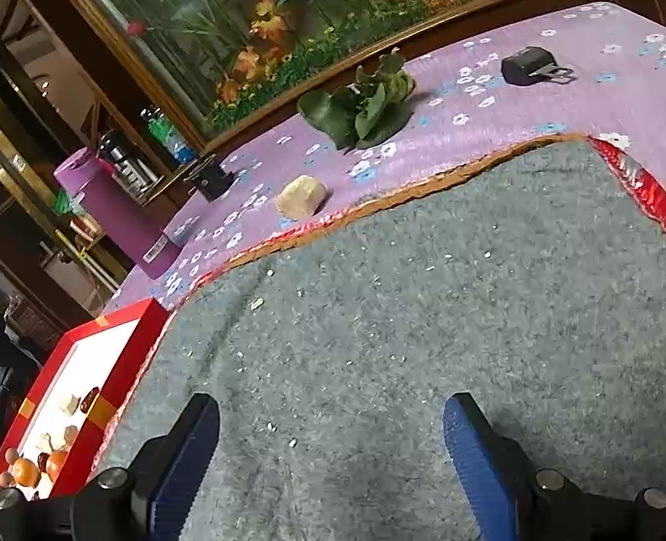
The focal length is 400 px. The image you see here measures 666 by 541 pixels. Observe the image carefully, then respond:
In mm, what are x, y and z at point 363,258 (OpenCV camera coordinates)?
(20, -8, 257)

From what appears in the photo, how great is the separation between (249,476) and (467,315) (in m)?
0.13

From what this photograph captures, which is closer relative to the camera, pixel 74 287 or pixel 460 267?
pixel 460 267

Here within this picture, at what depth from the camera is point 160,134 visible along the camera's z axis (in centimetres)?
152.9

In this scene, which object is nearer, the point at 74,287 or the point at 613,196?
the point at 613,196

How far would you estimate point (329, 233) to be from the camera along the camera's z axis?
11.85 inches

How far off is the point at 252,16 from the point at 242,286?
4.356ft

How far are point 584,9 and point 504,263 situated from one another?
0.53 m

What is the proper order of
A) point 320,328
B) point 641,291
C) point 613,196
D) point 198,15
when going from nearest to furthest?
point 641,291
point 613,196
point 320,328
point 198,15

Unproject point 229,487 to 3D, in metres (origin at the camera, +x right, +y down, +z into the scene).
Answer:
(-0.052, 0.108, 0.173)

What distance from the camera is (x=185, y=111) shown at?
1518 mm

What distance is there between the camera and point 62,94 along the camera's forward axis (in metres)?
3.34

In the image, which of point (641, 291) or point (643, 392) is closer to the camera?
point (643, 392)

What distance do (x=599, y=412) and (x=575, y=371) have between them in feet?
0.07

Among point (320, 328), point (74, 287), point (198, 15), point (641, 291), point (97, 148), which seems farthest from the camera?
point (74, 287)

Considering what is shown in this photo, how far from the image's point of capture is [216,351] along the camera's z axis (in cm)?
27.6

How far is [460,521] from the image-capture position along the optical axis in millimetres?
109

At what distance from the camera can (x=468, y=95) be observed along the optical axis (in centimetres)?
38.5

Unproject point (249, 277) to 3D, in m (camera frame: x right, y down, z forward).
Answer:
(-0.069, 0.005, 0.324)

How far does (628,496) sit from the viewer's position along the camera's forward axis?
0.08 m

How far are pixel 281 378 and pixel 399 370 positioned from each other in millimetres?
74

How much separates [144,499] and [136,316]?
396 millimetres

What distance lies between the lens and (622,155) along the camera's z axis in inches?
6.88
